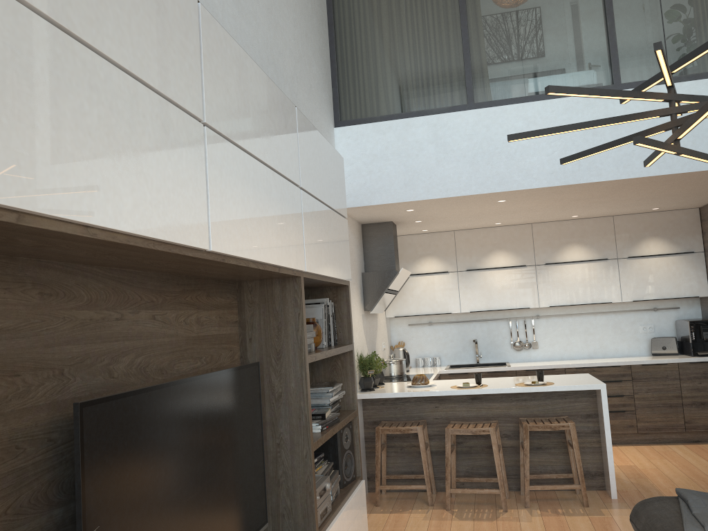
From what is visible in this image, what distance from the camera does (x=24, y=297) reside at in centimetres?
152

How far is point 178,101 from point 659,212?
20.3 feet

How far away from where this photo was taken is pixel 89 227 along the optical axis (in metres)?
1.29

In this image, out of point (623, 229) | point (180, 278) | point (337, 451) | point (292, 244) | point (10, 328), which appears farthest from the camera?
point (623, 229)

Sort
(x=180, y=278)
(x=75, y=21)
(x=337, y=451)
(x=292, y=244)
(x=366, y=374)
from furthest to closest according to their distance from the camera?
(x=366, y=374)
(x=337, y=451)
(x=292, y=244)
(x=180, y=278)
(x=75, y=21)

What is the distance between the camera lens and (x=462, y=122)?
5.01 metres

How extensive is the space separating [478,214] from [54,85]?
16.8ft

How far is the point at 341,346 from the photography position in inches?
136

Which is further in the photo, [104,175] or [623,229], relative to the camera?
[623,229]

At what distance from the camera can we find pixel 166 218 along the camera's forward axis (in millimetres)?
1577

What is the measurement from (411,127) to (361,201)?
74cm

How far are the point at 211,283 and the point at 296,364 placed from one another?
53 cm

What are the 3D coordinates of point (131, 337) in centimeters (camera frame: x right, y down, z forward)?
(-71, 23, 197)

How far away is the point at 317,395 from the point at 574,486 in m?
2.27

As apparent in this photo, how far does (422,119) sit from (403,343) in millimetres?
3117

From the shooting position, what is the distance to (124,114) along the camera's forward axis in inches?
56.2

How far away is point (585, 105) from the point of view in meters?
4.82

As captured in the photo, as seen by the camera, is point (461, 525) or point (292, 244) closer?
point (292, 244)

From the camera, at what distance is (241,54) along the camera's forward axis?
222 cm

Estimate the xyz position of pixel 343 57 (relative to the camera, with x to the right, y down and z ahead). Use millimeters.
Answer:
(-93, -1808, 5317)

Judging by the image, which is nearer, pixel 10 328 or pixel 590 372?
pixel 10 328

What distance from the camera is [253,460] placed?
2516 mm

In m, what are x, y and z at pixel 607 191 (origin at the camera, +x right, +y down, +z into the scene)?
(2.15, -0.63, 5.19)
